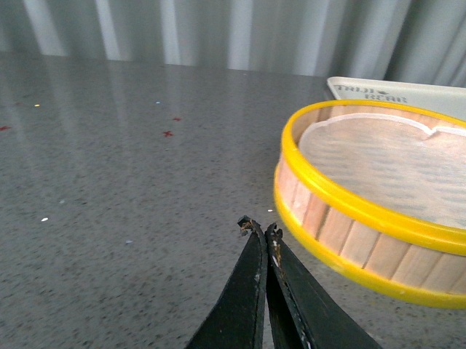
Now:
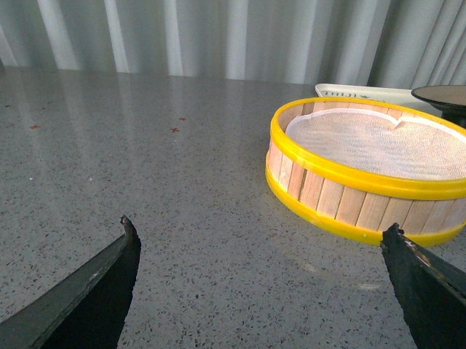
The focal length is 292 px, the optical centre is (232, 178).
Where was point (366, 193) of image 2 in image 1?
[410, 245]
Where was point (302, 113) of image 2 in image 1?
[318, 119]
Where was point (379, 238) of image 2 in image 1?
[421, 296]
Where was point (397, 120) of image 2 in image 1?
[431, 129]
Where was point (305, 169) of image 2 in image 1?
[328, 205]
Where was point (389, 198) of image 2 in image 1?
[442, 253]
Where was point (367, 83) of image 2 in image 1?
[385, 75]
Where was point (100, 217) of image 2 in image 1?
[67, 258]
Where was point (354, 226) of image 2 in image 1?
[388, 280]
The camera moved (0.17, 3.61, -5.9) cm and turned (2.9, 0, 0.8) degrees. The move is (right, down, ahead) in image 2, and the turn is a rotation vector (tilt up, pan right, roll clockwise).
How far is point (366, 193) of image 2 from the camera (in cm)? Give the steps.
In image 1: (410, 245)
Lens distortion: small
With the camera's turn undone = (410, 245) rotated by (-2.9, 0, -0.8) degrees = (413, 258)
Parallax in y = 258 − 193 = 65 px
Pixels from centre = 258 − 178 = 80 px
Depth = (focal length × move down − pixels from centre × move ahead) ÷ parallax = (292 × 3.61 − 80 × (-5.9)) ÷ 65 = (1054.12 − (-472)) ÷ 65 = 1526.12 ÷ 65 = 23.5 cm
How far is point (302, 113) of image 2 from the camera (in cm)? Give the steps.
In image 1: (318, 119)
Lens distortion: small
With the camera's turn undone = (318, 119) rotated by (-2.9, 0, -0.8) degrees = (317, 133)
Parallax in y = 133 − 113 = 20 px
Pixels from centre = 133 − 178 = -45 px
Depth = (focal length × move down − pixels from centre × move ahead) ÷ parallax = (292 × 3.61 − (-45) × (-5.9)) ÷ 20 = (1054.12 − 265.5) ÷ 20 = 788.62 ÷ 20 = 39.4 cm
